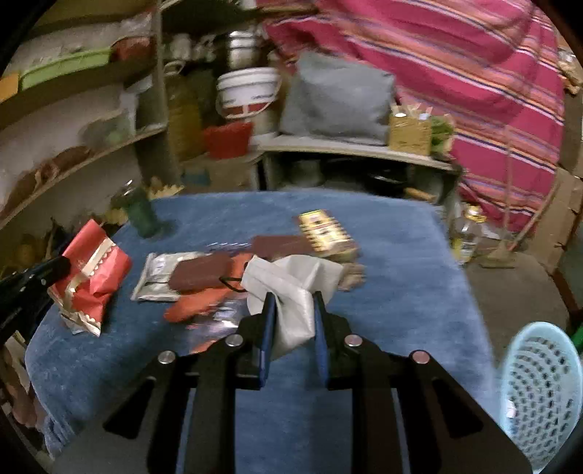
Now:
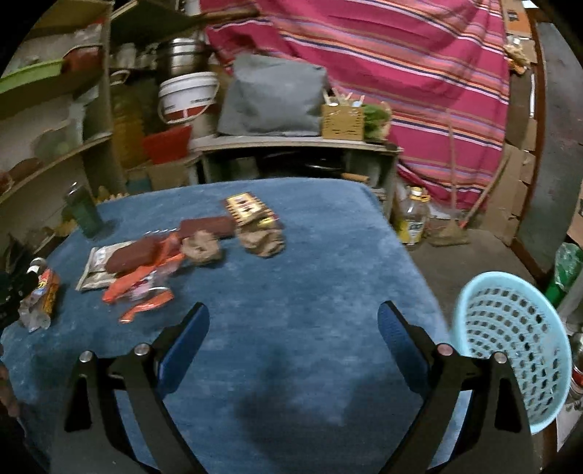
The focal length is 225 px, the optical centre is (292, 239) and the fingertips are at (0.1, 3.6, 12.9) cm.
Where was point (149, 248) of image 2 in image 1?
[220, 270]
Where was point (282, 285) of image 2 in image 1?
[360, 325]
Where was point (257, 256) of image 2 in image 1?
[335, 289]
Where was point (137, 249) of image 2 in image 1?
[207, 269]
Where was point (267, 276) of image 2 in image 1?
[346, 313]
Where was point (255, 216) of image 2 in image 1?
[340, 248]
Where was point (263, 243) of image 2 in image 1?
[344, 275]
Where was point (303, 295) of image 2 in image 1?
[380, 338]
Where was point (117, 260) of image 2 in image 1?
[182, 276]
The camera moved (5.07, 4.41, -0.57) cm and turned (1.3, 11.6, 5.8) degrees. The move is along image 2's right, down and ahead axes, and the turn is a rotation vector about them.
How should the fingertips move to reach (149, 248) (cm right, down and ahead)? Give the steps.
Same point in image 1: (220, 270)
Lens distortion: large, but it mostly cancels out here
Without the rotation = (220, 270) rotated by (-1.3, -11.6, -5.8) degrees = (169, 289)
Disparity in y = 289 − 248 = 41 px
Pixels from centre = 289 − 239 = 50 px
Depth = (focal length × move down − pixels from centre × move ahead) / disparity = (225 × 4.41 − 50 × (-0.57)) / 41 = (992.25 − (-28.5)) / 41 = 1020.75 / 41 = 24.9 cm
Right of the camera ≈ -18.6 cm
Down from the camera ≈ 1.2 cm
Offset = (right, down, depth) − fingertips = (-18.6, 1.2, 24.9) − (0.1, 3.6, 12.9) = (-18.7, -2.4, 12.0) cm
Would the fingertips close on that exact spot? no
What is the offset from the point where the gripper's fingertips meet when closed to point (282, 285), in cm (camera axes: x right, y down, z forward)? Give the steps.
Same point in image 1: (360, 325)
Lens distortion: too large to triangulate
Depth ≈ 24.5 cm
Right of the camera = (x − centre x) × depth / focal length = (282 − 292) × 24.5 / 225 = -1.1 cm
Down from the camera = (y − centre y) × depth / focal length = (285 − 239) × 24.5 / 225 = 5.0 cm
Offset = (right, down, depth) − fingertips = (-1.1, 5.0, 24.5) − (0.1, 3.6, 12.9) = (-1.2, 1.4, 11.6) cm
Would the fingertips close on that exact spot? no
